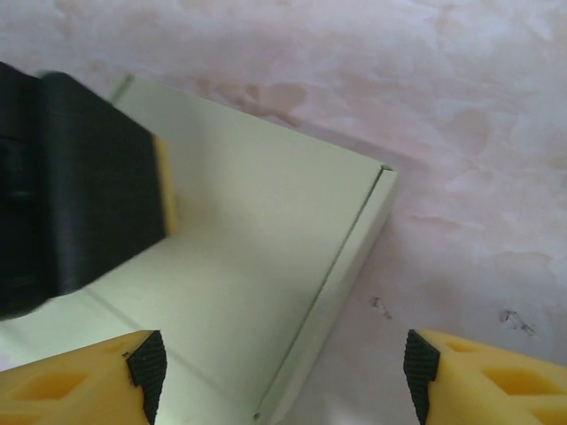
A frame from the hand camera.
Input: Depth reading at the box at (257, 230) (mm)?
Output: ~136 mm
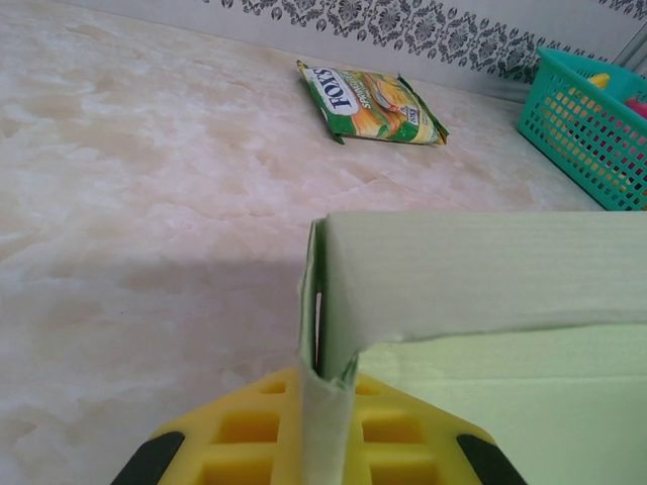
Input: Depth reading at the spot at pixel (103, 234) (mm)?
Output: ~237 mm
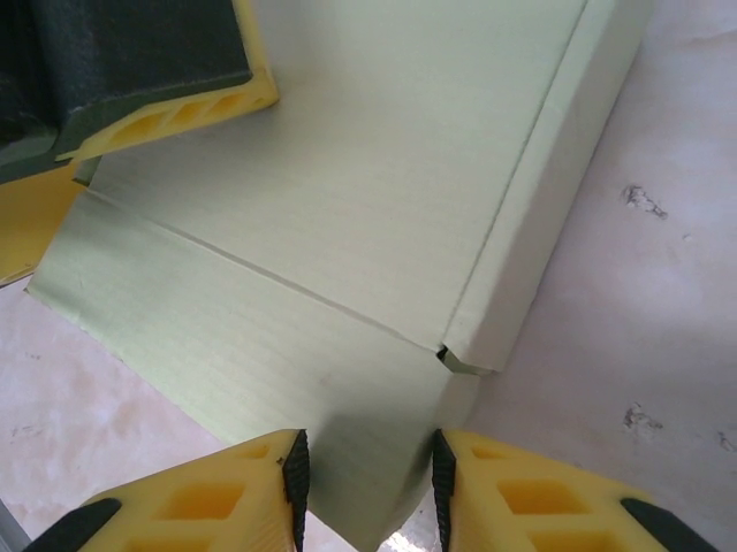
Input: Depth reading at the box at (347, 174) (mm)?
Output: ~107 mm
